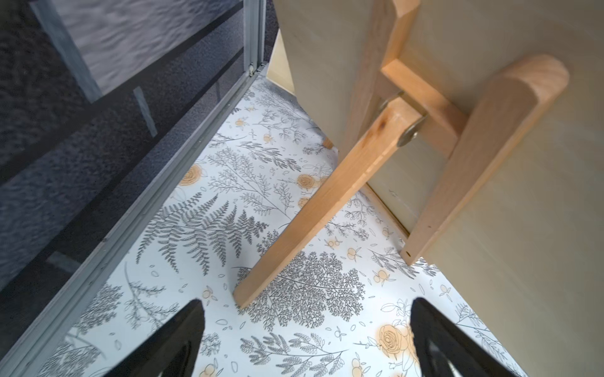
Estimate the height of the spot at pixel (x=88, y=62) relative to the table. about 128 millimetres
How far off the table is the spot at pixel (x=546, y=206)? about 205 millimetres
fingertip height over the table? about 161 millimetres
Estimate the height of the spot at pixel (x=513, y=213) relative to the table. about 190 millimetres
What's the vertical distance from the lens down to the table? about 265 millimetres
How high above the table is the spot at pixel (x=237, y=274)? about 0 millimetres
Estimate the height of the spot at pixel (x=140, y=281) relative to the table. about 0 millimetres
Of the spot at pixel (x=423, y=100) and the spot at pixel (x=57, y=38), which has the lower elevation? the spot at pixel (x=57, y=38)
